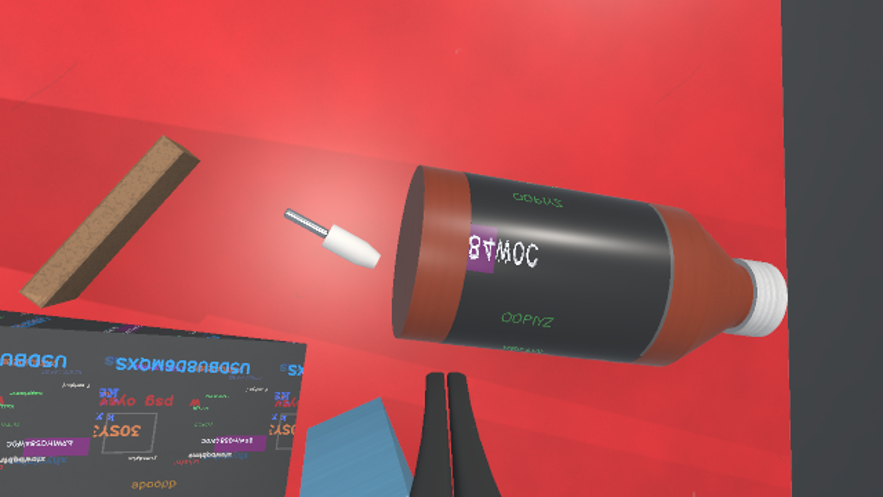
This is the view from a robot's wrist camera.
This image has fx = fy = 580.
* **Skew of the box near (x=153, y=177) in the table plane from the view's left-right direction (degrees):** 49
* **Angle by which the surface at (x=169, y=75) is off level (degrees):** 0
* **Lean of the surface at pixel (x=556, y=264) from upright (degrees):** 84
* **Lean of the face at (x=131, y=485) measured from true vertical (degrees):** 75
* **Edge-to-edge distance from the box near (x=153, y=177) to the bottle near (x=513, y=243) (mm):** 79
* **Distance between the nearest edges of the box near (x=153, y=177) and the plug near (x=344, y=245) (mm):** 37
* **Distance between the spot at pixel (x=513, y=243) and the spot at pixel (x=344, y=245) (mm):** 72
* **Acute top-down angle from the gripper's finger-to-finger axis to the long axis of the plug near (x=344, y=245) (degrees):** 28
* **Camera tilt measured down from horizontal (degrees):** 79
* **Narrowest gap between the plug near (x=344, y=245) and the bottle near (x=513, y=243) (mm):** 7
